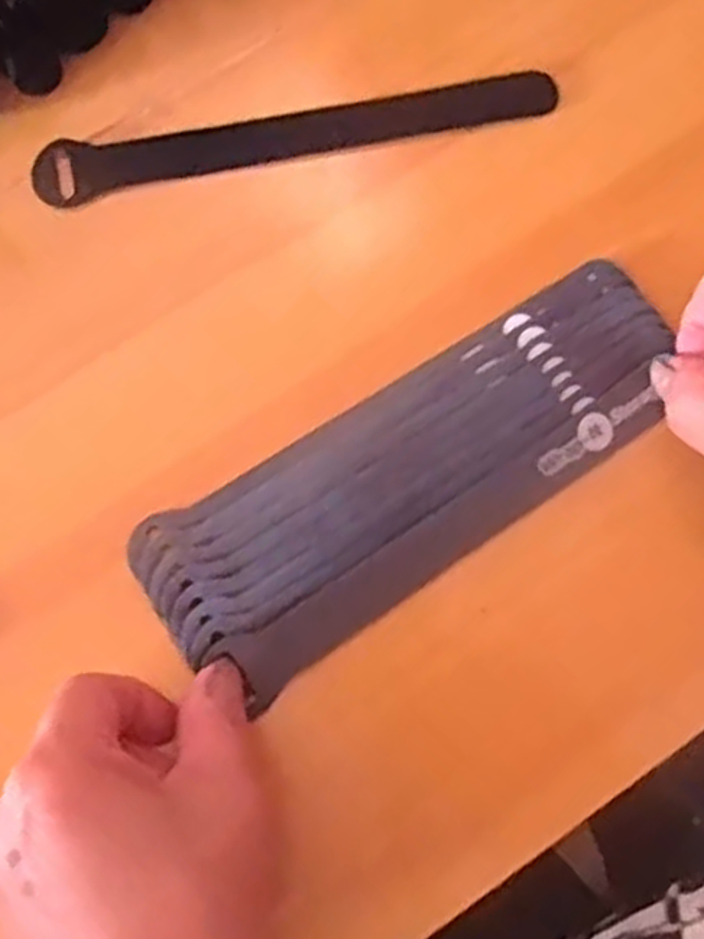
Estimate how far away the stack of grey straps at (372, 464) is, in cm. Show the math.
Edge pixels: (173, 642), (644, 295)
True size ≈ 19.9 cm
Size in the image = √((644 - 173)² + (642 - 295)²) = 585 px
Focal length ≈ 1030 px
Distance from the camera = focal length × true size / size in the image = 1030 × 19.9 / 585 = 35.0 cm
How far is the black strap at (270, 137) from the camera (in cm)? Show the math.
Edge pixels: (31, 180), (558, 100)
True size ≈ 20.3 cm
Size in the image = √((558 - 31)² + (180 - 100)²) = 533 px
Distance from the camera = focal length × true size / size in the image = 1030 × 20.3 / 533 = 39.2 cm
